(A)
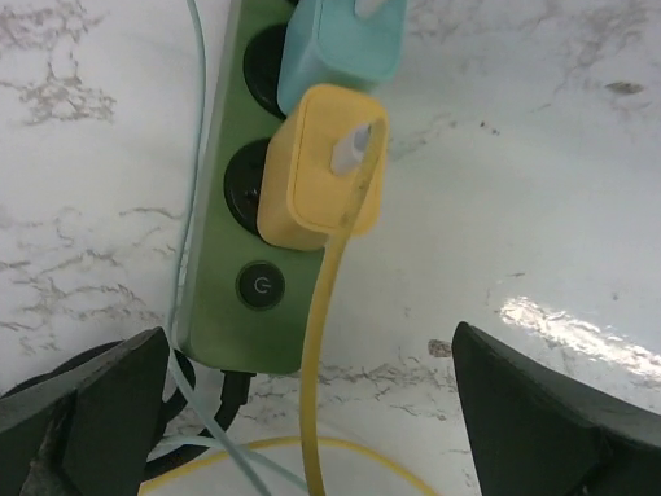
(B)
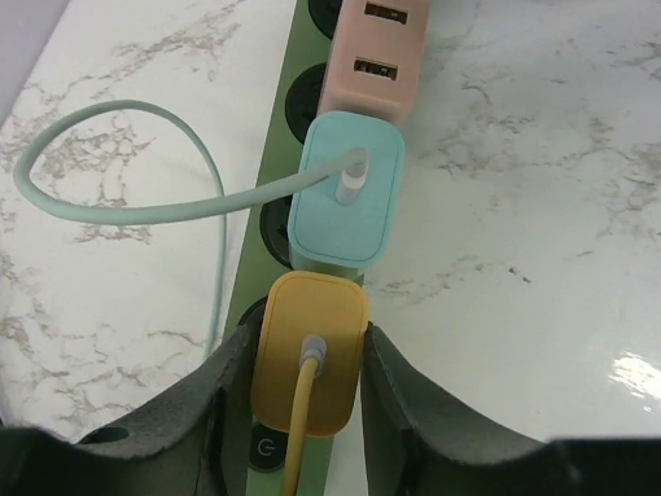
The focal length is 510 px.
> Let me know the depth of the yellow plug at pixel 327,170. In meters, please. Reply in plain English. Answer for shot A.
It's roughly 0.144 m from the lens.
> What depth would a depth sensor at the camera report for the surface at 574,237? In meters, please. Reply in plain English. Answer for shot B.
It's about 0.191 m away.
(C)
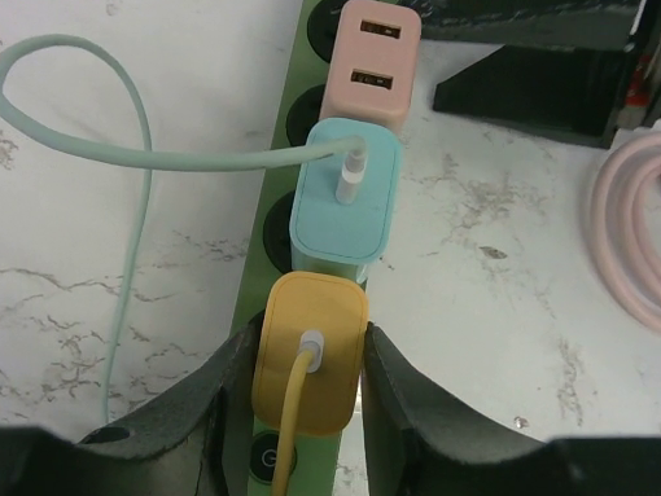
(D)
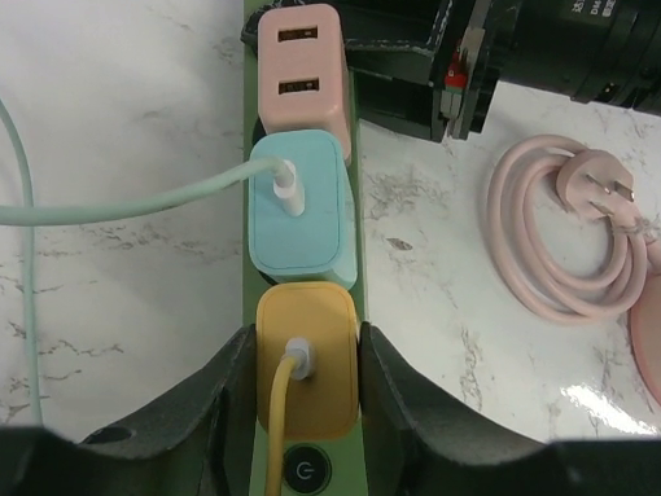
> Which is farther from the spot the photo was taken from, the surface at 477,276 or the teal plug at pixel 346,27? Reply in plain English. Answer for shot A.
The surface at 477,276, it's more distant.
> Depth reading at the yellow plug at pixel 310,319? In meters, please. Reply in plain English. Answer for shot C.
Roughly 0.134 m.
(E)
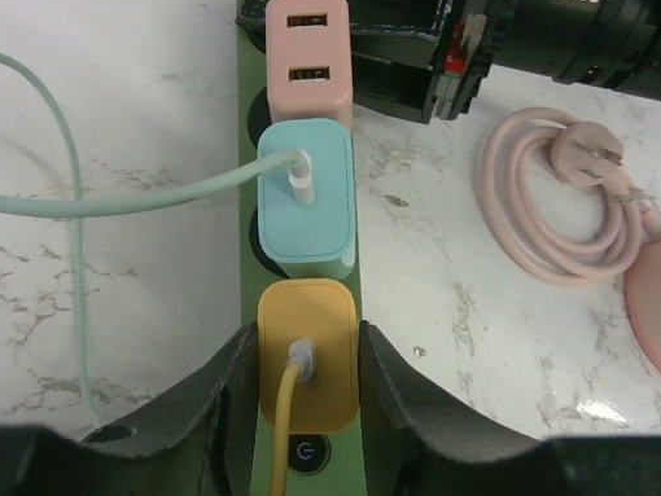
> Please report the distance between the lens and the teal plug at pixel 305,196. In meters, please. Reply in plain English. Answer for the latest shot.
Roughly 0.141 m from the viewpoint.
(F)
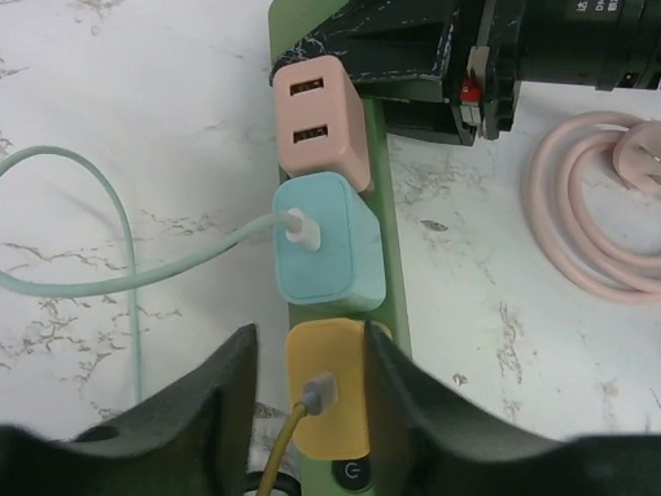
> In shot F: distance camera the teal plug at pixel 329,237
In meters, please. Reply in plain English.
Looks like 0.159 m.
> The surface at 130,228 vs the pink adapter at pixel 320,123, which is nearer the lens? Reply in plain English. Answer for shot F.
The pink adapter at pixel 320,123.
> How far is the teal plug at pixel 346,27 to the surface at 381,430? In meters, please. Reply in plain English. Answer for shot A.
I get 0.146 m.
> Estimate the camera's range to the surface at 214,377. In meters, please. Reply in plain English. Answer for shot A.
About 0.211 m.
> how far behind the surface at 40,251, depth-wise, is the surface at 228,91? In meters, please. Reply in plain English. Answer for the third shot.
0.038 m.
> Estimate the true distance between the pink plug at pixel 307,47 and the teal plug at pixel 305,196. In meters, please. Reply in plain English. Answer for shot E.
Roughly 0.049 m in a straight line.
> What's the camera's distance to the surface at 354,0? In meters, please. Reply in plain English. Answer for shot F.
Approximately 0.217 m.
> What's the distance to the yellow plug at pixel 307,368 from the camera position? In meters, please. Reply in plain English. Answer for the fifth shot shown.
Approximately 0.128 m.
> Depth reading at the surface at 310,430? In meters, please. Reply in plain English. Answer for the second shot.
Roughly 0.129 m from the viewpoint.
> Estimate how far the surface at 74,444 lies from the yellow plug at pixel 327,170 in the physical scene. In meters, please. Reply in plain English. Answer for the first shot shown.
About 0.092 m apart.
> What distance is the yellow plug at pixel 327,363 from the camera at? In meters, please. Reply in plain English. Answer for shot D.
I'd estimate 0.134 m.
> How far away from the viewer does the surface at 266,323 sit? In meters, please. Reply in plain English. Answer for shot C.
Estimated at 0.133 m.
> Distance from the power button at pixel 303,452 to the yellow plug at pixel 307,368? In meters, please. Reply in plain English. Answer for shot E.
It comes to 0.049 m.
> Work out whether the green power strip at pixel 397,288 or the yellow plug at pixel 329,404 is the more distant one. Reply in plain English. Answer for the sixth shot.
My answer is the green power strip.
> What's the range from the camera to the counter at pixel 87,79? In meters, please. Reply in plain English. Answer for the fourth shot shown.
Looks like 0.215 m.
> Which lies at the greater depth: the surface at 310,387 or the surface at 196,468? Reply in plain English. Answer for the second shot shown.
The surface at 310,387, by depth.
